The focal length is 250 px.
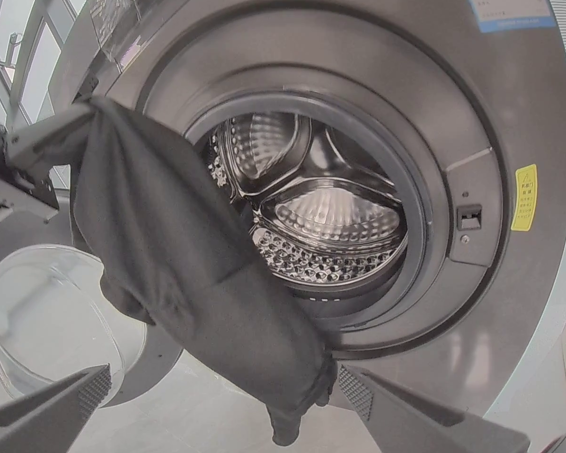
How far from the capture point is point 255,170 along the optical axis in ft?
1.980

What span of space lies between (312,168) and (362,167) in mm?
104

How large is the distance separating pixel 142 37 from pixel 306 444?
72.9 centimetres

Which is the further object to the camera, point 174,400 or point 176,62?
point 174,400

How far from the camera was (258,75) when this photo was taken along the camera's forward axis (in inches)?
7.67

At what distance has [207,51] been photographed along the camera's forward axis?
0.621 feet

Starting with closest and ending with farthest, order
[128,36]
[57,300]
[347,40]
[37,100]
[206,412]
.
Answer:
1. [347,40]
2. [128,36]
3. [57,300]
4. [206,412]
5. [37,100]

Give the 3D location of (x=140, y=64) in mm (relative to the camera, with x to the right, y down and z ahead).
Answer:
(-139, -177, 203)

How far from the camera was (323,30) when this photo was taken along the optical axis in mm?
157

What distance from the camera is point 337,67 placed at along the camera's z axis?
6.82 inches

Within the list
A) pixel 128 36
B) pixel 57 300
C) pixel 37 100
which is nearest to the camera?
pixel 128 36

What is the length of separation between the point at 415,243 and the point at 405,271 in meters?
0.035

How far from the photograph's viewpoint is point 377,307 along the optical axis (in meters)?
0.284

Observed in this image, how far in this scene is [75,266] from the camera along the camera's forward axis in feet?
0.874

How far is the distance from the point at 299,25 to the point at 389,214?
45.0 cm

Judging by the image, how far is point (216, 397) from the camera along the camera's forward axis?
0.580m

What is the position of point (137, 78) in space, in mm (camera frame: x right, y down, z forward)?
(-149, -168, 215)

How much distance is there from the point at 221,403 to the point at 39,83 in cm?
253.6

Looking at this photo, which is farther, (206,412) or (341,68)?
(206,412)

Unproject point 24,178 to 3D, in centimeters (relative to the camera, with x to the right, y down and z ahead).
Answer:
(-18.4, -4.1, 11.5)

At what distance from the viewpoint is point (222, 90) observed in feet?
0.691

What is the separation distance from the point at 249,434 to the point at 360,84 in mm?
678

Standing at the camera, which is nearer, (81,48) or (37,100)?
(81,48)
